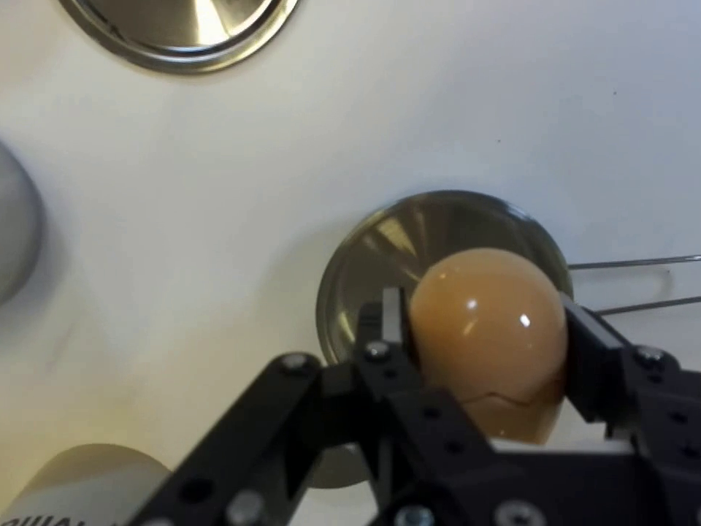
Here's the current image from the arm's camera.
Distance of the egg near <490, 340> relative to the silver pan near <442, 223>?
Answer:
7.9 cm
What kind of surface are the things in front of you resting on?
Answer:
They are resting on a plain white surface, like a tabletop.
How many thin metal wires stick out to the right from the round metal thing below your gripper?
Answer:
Two thin metal wires stick out to the right.
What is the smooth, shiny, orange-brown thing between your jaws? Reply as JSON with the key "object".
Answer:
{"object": "egg"}
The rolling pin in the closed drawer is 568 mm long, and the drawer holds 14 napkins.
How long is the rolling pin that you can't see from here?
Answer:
568 mm long
